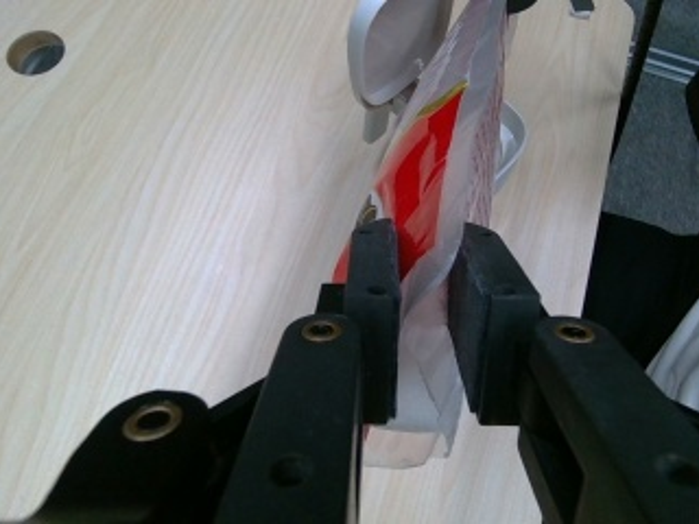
For this image, determine the depth of the spot at 346,193. [inches] Number only.
Answer: 15.4
whats closer to the camera the spot at 304,339 or the spot at 46,274
Answer: spot at 304,339
Along the camera's depth axis, how much farther is the spot at 534,114 than the spot at 344,350, in inches? Number only.
Answer: 13.3
Check whether the distance from the camera to the spot at 171,232 is below 30 in.
Answer: yes
Say the depth of the spot at 119,191. [inches] Number only.
Answer: 15.8
Q: distance between the spot at 46,274 and the spot at 534,114, in inches? Number only.
Answer: 16.5
